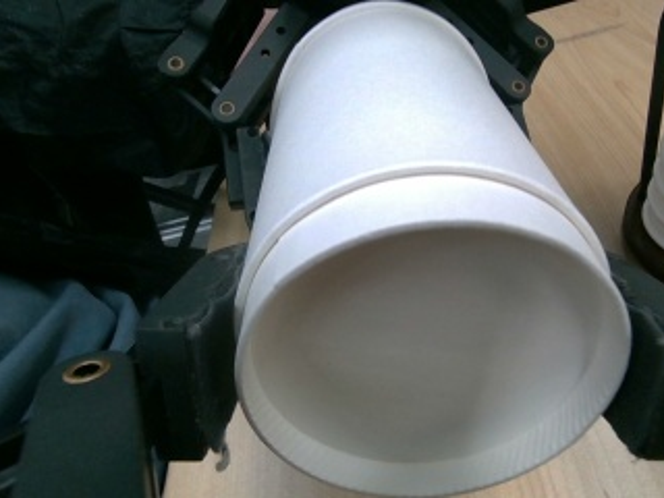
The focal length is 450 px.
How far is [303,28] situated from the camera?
6.03 inches

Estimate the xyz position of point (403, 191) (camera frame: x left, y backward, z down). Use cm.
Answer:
(-1.0, -6.0, -0.8)

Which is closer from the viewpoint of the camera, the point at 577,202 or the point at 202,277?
the point at 202,277

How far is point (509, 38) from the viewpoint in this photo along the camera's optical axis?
0.158 m

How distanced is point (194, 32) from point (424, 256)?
5.02 inches

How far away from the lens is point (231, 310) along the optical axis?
0.259ft

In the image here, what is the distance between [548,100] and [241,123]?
30.7cm

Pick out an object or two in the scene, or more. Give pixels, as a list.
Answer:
- raised ring [418, 169]

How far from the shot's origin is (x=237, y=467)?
9.18 inches

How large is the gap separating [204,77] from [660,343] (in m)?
0.151

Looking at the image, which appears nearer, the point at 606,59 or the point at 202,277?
the point at 202,277

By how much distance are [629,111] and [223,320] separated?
1.200 ft

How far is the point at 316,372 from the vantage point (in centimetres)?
7.9

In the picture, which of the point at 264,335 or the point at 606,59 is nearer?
the point at 264,335

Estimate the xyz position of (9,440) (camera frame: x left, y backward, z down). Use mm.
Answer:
(45, -66, 27)

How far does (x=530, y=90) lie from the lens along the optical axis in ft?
0.503

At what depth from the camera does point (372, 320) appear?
7.4cm

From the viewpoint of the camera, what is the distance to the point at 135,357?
2.81 inches
